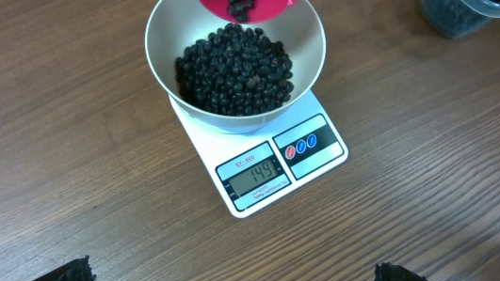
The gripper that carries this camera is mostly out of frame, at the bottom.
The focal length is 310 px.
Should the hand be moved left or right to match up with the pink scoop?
right
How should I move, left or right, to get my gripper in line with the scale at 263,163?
right
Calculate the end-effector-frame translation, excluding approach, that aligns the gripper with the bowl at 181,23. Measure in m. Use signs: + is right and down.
(-0.065, -0.070)
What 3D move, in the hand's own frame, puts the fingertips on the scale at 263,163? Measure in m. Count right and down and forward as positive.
(0.023, 0.068, 0.234)
